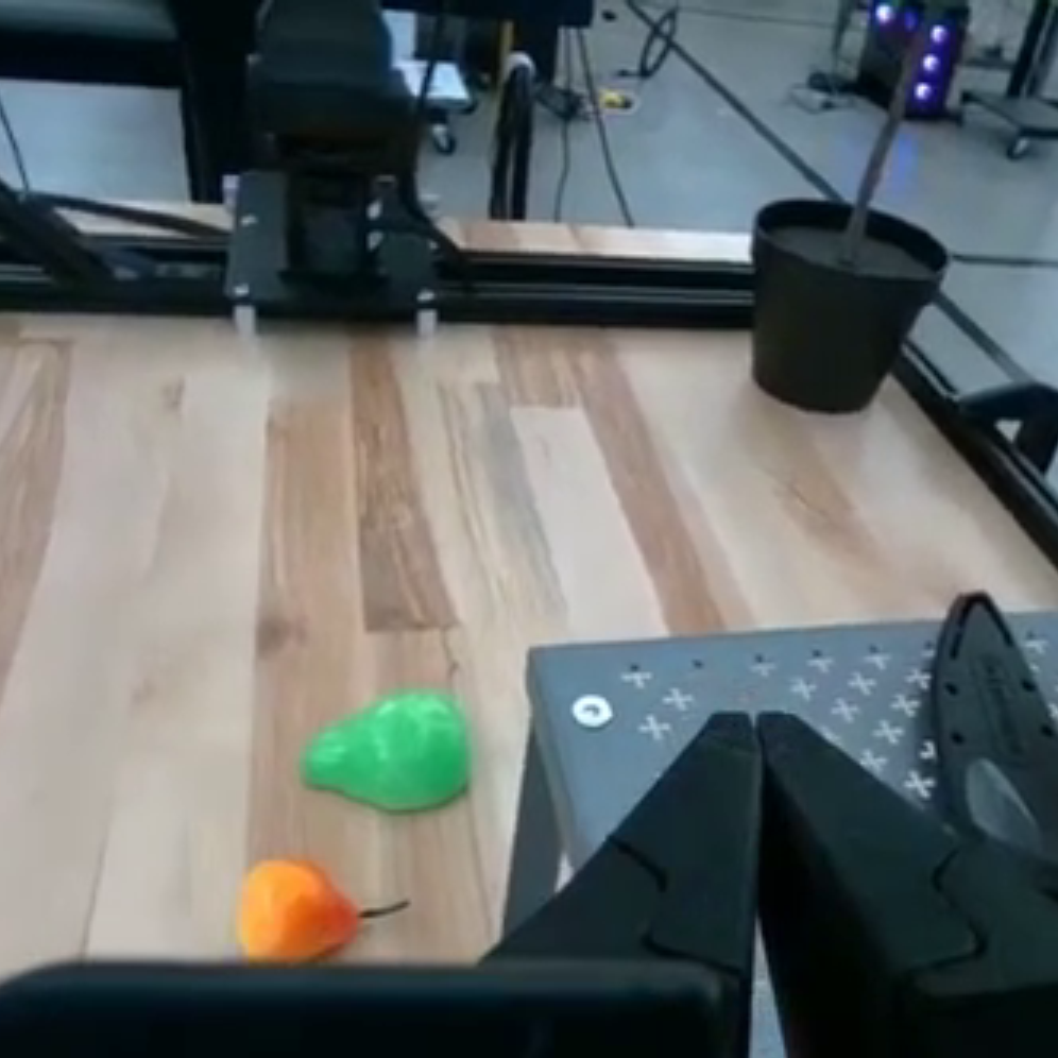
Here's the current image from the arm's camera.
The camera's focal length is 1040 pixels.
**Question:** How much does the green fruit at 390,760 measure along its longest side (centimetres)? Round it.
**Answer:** 6 centimetres

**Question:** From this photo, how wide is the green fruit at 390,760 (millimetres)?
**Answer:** 39 millimetres

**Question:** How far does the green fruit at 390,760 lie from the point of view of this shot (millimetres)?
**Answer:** 368 millimetres

